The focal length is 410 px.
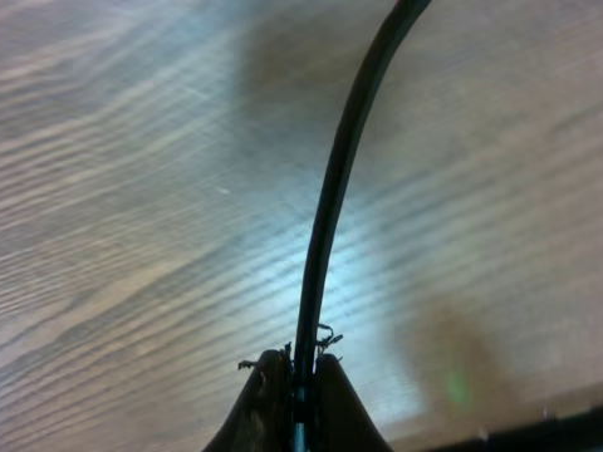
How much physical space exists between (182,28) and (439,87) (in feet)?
0.317

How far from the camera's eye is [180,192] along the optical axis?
0.573 feet

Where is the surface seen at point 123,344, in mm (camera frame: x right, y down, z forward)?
(-94, 63, 218)

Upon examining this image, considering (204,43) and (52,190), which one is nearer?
(204,43)

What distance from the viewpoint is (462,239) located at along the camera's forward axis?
0.189 meters

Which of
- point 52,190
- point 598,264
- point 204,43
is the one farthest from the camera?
point 598,264

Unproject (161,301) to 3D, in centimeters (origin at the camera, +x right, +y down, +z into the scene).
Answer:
(-6.9, 3.8, 20.4)

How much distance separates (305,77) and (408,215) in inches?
2.96

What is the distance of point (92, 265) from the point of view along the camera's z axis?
192 mm

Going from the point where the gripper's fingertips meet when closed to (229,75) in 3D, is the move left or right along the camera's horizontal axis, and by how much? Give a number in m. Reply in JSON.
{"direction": "left", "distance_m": 0.029}

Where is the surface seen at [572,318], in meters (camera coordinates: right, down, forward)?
(0.147, 0.050, 0.216)

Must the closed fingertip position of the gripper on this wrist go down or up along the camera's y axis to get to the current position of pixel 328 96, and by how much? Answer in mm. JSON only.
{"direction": "up", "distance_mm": 84}

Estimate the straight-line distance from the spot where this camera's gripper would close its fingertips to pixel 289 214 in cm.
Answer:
9.5

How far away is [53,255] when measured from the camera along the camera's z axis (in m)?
0.189

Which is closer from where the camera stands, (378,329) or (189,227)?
(189,227)

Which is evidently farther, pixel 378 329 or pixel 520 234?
pixel 378 329

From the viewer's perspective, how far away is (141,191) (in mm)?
174

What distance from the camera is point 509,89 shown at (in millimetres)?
156

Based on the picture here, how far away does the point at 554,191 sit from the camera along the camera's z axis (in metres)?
0.178

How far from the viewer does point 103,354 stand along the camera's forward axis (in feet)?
0.724

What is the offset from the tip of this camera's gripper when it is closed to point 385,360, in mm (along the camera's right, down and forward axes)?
(45, 42, 134)

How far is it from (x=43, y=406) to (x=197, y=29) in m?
0.231

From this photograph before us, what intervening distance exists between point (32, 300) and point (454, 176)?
208 millimetres

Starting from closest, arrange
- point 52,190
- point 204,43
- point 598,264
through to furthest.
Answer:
point 204,43 < point 52,190 < point 598,264

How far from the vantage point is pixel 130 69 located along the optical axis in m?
0.150

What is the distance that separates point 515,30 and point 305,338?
0.447 ft

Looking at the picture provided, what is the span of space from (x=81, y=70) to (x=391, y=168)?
0.125 meters
